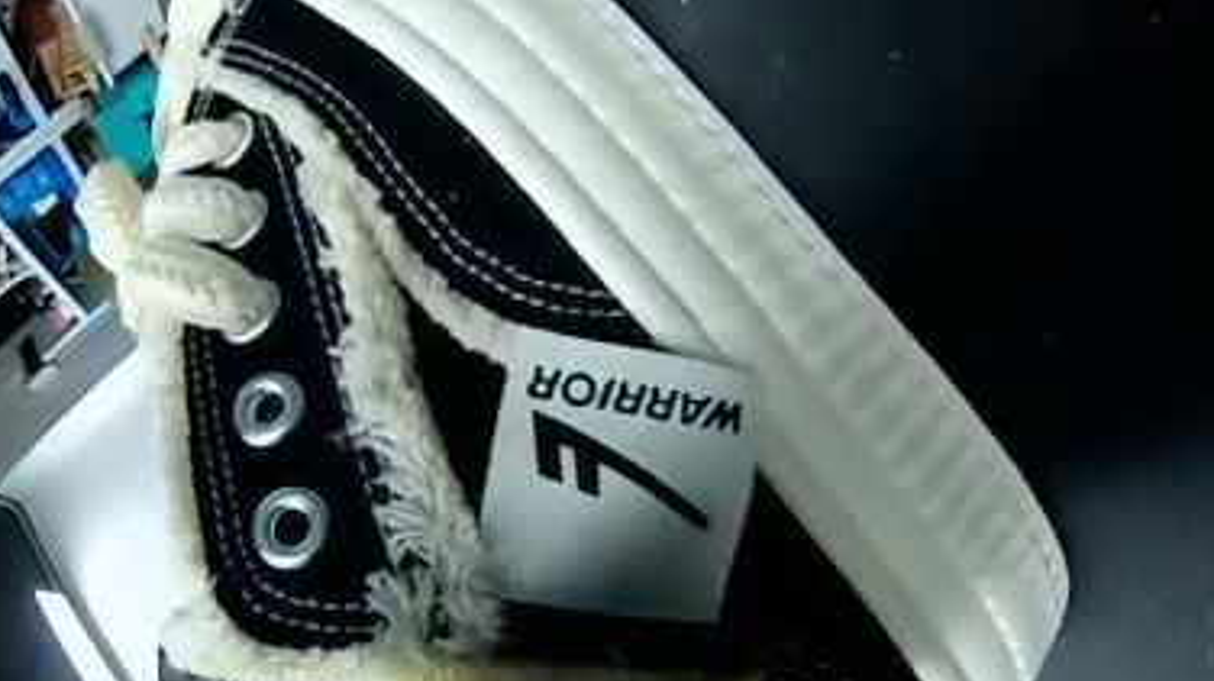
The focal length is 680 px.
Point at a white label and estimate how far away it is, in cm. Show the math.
Position in the image: (621, 476)
Opposite edges: (596, 610), (643, 350)
Size in pixels = √((643 − 596)² + (610 − 350)²) = 264 px
Real size ≈ 3.2 cm
Depth = focal length × real size ÷ size in pixels = 680 × 3.2 ÷ 264 = 8.2 cm
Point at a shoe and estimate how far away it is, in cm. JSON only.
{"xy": [440, 179], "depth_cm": 9.4}
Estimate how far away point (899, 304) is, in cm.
9.7
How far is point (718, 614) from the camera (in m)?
0.079
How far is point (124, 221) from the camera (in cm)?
11.8
